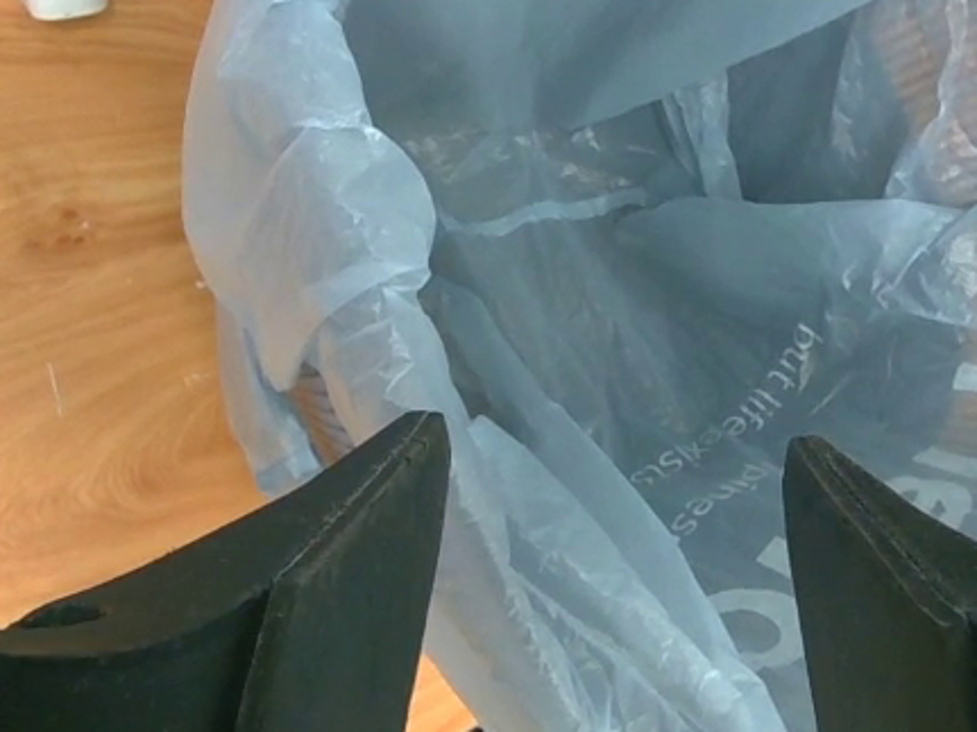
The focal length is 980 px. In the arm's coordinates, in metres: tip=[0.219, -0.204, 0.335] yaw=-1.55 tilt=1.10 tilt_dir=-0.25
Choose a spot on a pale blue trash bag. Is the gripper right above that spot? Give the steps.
Pale blue trash bag: pixel (774, 175)
Spot straight below the gripper: (519, 447)
Error right in the picture ≈ 0.169 m
Error up in the picture ≈ 0.121 m
Picture right, in the arm's axes = (cos(yaw), sin(yaw)) = (cos(-1.55), sin(-1.55)) = (0.021, -1.000)
Picture up, in the arm's axes = (-sin(yaw), cos(yaw)) = (1.000, 0.021)
Move = error right × picture right + error up × picture up = 0.169 × (0.021, -1.000) + 0.121 × (1.000, 0.021) = (0.125, -0.166) m
Goal = tip + move = (0.219, -0.204) + (0.125, -0.166) = (0.344, -0.370) m
Distance to move = √(0.125² + (-0.166)²) = 0.208 m
Lined up (within 0.02 m)? 0.208 ≥ 0.02, so no
